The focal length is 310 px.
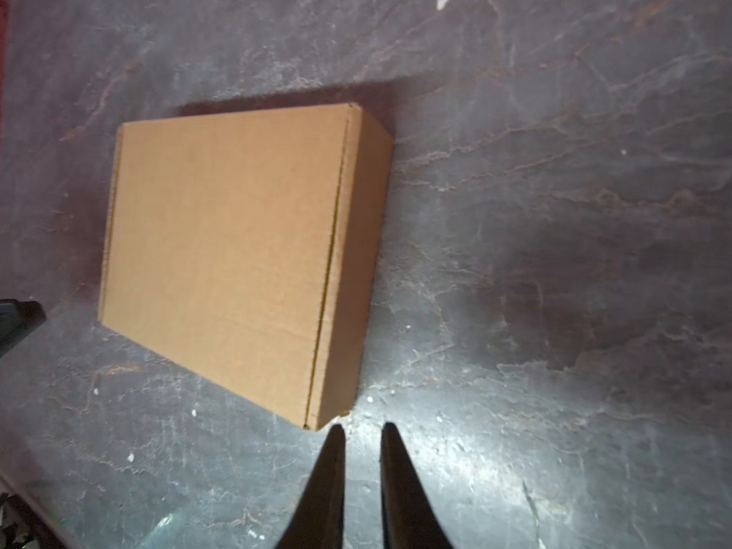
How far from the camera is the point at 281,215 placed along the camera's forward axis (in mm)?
152

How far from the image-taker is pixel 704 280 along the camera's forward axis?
4.58 inches

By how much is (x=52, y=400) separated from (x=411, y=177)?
18.30 inches

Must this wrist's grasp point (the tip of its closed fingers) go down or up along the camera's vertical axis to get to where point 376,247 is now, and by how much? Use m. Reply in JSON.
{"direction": "up", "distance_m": 0.062}

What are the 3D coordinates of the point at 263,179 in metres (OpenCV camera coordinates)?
(-0.053, -0.046, 0.157)

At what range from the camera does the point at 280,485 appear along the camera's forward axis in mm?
202

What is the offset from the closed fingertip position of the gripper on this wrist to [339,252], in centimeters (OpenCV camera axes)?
(-0.9, -5.7, 4.3)

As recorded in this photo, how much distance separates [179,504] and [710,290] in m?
0.35

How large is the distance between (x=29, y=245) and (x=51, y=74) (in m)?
0.20

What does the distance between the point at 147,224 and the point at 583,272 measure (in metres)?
0.25

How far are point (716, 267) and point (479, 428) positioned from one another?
0.11 meters

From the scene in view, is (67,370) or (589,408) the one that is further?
(67,370)

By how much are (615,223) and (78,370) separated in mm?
466

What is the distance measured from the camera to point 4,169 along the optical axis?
1.416 ft

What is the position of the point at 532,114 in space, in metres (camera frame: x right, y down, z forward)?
(0.075, -0.068, 0.140)

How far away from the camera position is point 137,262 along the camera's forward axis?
0.21 meters

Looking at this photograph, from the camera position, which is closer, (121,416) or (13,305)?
(13,305)

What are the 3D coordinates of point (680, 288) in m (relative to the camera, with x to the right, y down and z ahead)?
(0.118, 0.005, 0.119)

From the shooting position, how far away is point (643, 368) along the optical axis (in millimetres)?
124

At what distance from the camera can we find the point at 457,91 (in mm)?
155

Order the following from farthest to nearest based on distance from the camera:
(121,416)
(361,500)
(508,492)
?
(121,416)
(361,500)
(508,492)

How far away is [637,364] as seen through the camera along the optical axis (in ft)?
0.41

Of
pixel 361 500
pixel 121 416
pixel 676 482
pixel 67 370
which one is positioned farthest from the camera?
pixel 67 370

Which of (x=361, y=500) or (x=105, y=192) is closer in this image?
(x=361, y=500)

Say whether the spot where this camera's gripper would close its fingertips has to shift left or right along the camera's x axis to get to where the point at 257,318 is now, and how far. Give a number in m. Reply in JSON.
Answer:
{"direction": "left", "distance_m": 0.052}

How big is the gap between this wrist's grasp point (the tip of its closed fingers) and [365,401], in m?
0.08

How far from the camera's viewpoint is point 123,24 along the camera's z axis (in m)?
0.29
